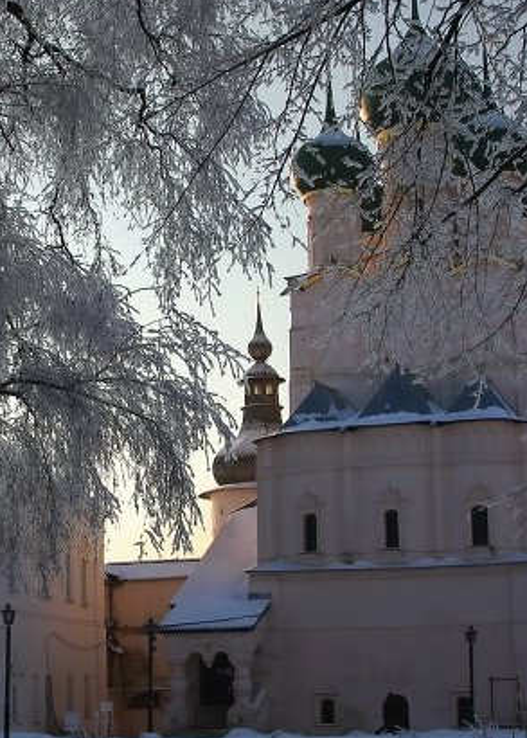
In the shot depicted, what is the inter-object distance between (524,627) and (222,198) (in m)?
33.4

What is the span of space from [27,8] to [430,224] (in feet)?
12.2

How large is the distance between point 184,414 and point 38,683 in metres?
36.9

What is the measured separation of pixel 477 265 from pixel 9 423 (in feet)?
15.1

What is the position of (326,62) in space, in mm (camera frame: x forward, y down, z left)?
(7714, -1499, -307)

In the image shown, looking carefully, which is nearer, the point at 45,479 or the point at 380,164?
the point at 380,164

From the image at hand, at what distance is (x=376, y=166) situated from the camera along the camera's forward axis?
858cm

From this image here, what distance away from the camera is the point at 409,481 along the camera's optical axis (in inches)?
1753

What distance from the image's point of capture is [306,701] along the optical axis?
4390 centimetres

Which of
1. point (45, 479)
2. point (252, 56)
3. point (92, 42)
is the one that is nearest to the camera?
point (252, 56)

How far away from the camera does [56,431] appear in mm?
11458

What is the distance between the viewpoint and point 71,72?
10.9m

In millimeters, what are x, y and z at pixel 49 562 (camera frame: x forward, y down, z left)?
(11963, 1474, 1631)

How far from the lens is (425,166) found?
8.24m

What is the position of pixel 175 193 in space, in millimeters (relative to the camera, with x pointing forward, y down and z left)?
(10722, -1196, 601)

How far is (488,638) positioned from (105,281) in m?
32.4

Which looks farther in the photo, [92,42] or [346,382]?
[346,382]

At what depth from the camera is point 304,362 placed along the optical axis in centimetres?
4948

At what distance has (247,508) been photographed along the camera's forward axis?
185 feet

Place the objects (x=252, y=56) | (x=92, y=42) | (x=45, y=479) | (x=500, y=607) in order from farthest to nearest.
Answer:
(x=500, y=607), (x=45, y=479), (x=92, y=42), (x=252, y=56)

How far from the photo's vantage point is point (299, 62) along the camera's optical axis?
7.83m

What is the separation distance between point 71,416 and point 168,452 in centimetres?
81

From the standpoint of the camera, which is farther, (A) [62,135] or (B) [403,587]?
(B) [403,587]
